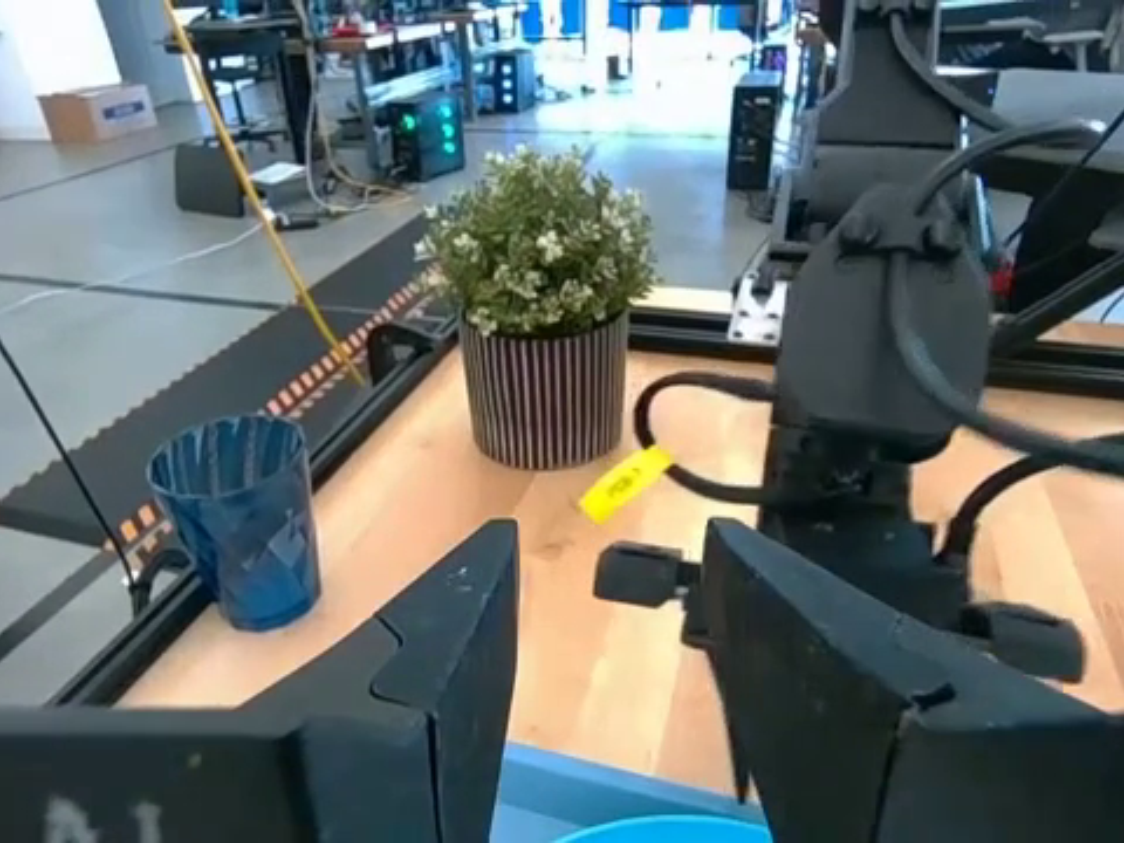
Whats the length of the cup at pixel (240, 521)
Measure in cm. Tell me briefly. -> It's 13.1 centimetres long.
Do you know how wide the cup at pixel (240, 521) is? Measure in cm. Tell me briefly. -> Close to 7.6 centimetres.
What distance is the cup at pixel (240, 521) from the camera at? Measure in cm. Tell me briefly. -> About 42.4 centimetres from the camera.
